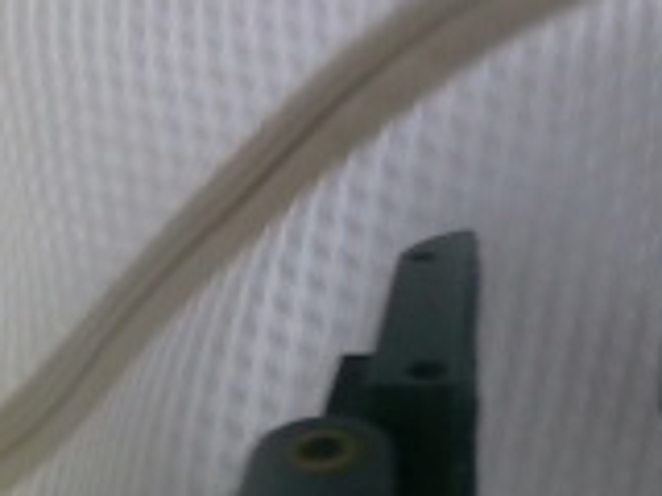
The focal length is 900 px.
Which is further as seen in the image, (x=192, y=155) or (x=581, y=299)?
(x=192, y=155)

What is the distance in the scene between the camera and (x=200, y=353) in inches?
5.59

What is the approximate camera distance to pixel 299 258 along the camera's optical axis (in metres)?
0.14

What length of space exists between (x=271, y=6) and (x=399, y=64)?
0.03m

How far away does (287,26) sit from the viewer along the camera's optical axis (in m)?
0.17

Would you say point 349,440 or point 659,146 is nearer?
point 349,440

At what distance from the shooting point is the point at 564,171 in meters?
0.13

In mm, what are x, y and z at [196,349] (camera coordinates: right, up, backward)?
(-20, -15, -143)

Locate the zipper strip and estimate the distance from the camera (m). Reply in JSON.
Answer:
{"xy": [304, 130], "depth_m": 0.155}

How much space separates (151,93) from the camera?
17.5cm

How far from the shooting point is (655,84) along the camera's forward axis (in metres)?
0.12

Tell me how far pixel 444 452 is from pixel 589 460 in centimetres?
4.6

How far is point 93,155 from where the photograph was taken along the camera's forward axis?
181 millimetres

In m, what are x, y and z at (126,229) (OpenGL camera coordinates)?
(-0.036, 0.003, -0.173)

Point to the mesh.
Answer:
[246,6]

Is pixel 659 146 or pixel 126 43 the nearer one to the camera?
pixel 659 146

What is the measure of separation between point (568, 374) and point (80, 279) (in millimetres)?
96

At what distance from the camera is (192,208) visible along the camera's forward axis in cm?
16.7
